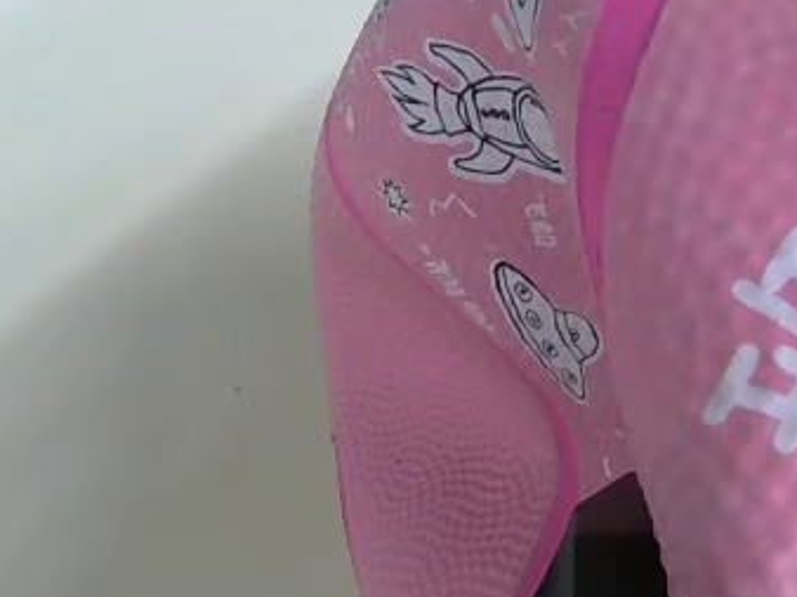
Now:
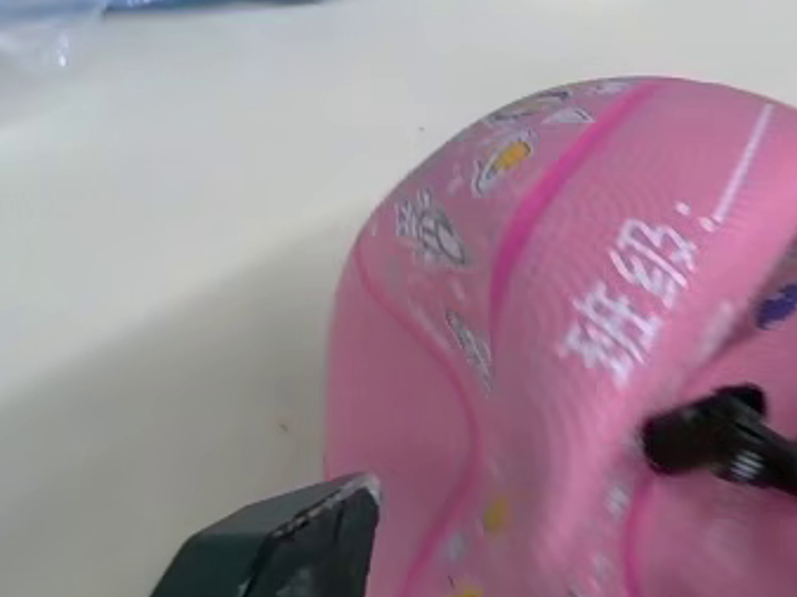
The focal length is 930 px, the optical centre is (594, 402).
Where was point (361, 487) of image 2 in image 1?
on the gripper
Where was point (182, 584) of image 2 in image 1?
on the gripper
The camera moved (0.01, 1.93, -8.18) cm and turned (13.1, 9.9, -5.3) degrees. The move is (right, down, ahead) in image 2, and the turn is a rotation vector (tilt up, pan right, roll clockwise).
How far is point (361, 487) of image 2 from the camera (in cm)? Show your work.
In image 1: it moves with the camera, so can't triangulate
Depth ≈ 9.6 cm
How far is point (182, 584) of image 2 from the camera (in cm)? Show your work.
In image 1: it moves with the camera, so can't triangulate
Depth ≈ 6.8 cm
